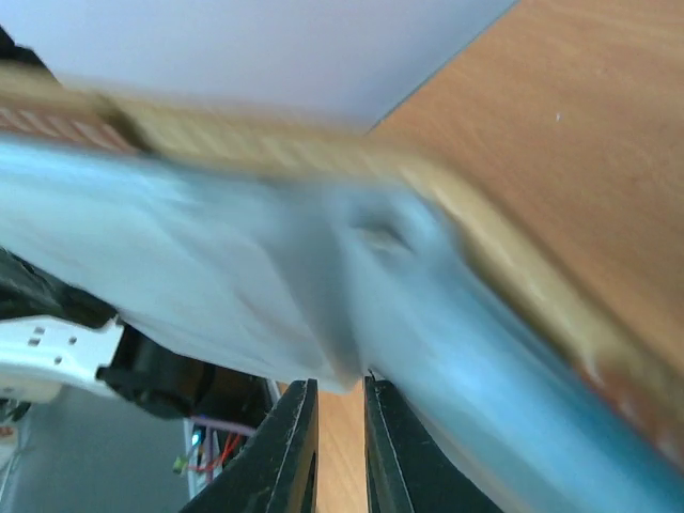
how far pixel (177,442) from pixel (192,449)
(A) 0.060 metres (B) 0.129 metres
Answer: A
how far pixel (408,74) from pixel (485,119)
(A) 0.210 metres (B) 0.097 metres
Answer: A
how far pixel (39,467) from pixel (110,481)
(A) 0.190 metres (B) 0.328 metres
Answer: A
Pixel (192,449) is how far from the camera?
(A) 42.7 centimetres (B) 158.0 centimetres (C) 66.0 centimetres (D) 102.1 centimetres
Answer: A
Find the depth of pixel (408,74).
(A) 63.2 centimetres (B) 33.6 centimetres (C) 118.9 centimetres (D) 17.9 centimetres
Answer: A
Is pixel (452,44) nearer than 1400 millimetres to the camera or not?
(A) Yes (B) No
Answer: A
